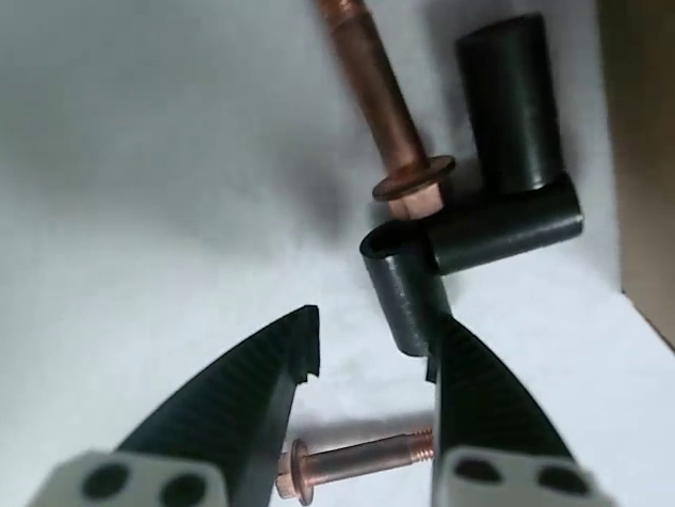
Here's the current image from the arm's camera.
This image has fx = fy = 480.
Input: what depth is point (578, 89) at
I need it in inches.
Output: I'd say 4.4 inches.
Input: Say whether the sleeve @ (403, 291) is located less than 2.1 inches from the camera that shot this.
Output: No
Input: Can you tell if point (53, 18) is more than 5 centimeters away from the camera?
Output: Yes
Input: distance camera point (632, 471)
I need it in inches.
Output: Maybe 6.4 inches.
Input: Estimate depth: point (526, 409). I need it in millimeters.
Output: It's roughly 94 millimeters from the lens.
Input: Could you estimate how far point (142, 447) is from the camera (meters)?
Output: Looks like 0.084 meters.
